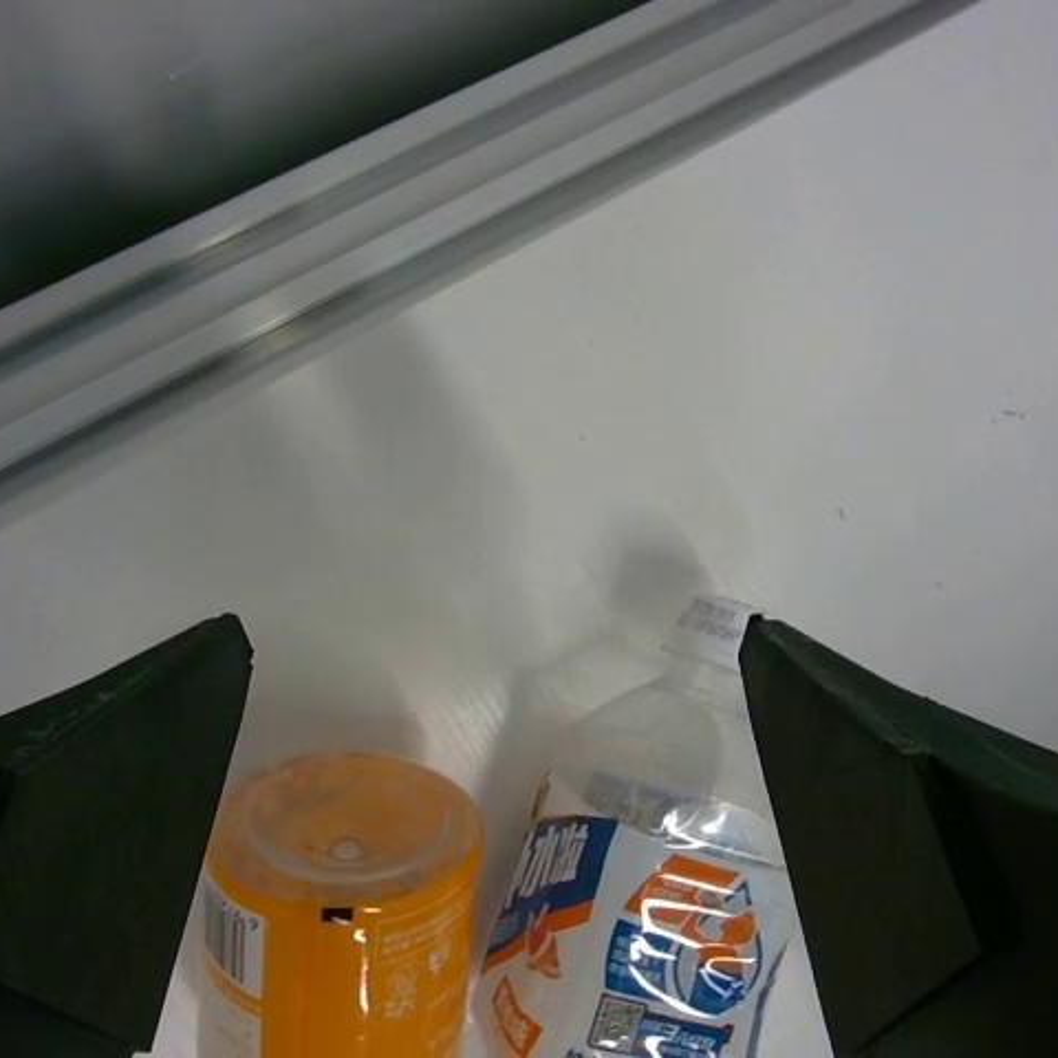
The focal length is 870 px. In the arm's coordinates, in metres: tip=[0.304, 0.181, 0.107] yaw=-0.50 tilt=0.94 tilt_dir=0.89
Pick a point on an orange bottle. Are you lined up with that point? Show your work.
Orange bottle: at (342, 858)
Spot straight below the gripper: (419, 612)
Gap right in the picture: about -0.024 m
Gap up in the picture: about -0.052 m
Picture right, in the arm's axes = (cos(yaw), sin(yaw)) = (cos(-0.50), sin(-0.50)) = (0.878, -0.479)
Picture up, in the arm's axes = (-sin(yaw), cos(yaw)) = (0.479, 0.878)
Move = gap right * picture right + gap up * picture up = -0.024 * (0.878, -0.479) + (-0.052) * (0.479, 0.878) = (-0.046, -0.034) m
Goal = tip + move = (0.304, 0.181) + (-0.046, -0.034) = (0.258, 0.147) m
Length of the move = sqrt((-0.046)^2 + (-0.034)^2) = 0.057 m
Lined up (within 0.02 m)? 0.057 >= 0.02, so no
